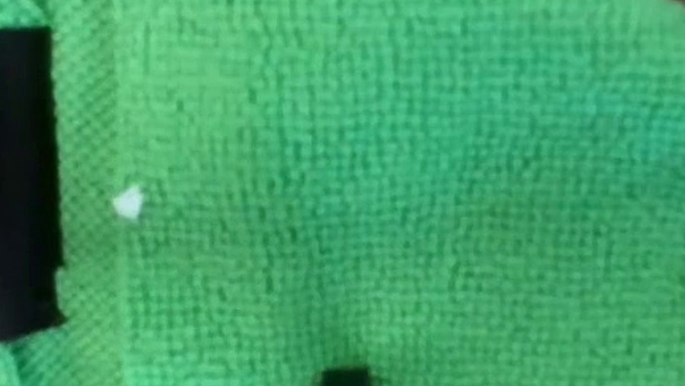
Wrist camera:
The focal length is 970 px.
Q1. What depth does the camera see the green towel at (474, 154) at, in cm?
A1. 15

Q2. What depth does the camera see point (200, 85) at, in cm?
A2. 16

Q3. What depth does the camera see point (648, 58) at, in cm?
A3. 14

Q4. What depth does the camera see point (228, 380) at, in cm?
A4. 16

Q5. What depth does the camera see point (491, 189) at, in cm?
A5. 15

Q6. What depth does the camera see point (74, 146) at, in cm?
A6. 17

